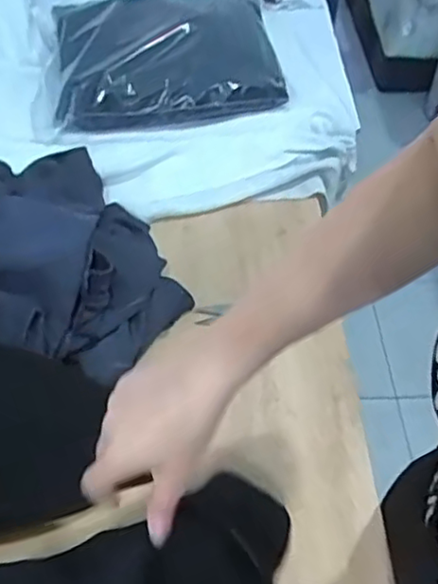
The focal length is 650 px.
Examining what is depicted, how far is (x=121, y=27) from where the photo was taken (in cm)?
99.1

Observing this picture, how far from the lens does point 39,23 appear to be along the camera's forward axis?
1069 mm

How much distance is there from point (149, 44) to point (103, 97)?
10.5 cm

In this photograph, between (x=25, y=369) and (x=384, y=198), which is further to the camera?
(x=25, y=369)

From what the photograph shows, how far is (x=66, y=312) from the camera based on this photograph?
64.0cm

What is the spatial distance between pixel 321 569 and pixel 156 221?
476 mm

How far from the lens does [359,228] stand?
41.6cm

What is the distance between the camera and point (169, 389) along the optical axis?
0.391 meters

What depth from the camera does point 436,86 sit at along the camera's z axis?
2424 mm

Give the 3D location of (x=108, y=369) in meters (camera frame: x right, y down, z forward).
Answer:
(-0.110, 0.077, 0.630)

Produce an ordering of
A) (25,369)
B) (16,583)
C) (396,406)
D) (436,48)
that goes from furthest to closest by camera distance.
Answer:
1. (436,48)
2. (396,406)
3. (25,369)
4. (16,583)

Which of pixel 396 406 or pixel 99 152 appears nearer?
pixel 99 152

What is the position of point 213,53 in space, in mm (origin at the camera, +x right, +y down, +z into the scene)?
(-11, -340, 995)

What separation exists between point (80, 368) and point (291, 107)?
55.1cm

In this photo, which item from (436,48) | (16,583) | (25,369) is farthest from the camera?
(436,48)

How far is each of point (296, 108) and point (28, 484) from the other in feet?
2.209

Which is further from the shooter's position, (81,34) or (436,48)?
(436,48)

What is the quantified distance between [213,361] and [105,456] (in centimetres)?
10.0

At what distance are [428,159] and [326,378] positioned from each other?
303 mm

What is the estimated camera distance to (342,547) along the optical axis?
0.561 metres

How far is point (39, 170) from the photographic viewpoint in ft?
2.749

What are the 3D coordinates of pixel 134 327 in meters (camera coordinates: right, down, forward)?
(-0.088, 0.038, 0.666)

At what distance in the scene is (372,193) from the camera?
435mm
